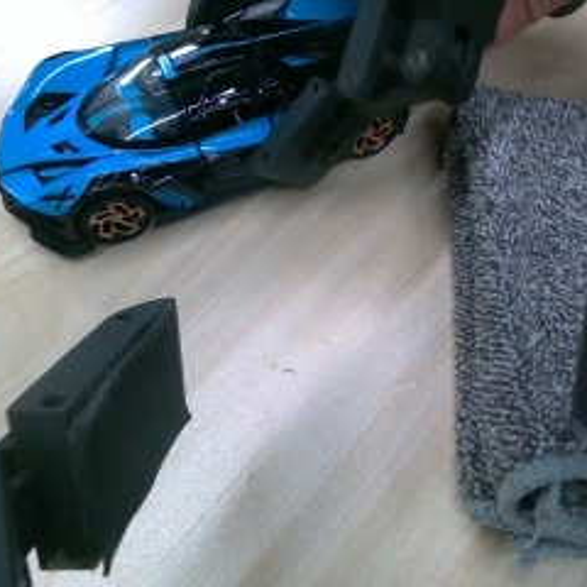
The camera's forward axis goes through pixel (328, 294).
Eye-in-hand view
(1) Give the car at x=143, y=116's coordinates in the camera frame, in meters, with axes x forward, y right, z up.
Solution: 0.168, -0.059, 0.056
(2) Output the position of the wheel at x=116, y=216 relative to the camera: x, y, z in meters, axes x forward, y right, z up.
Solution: 0.166, -0.066, 0.024
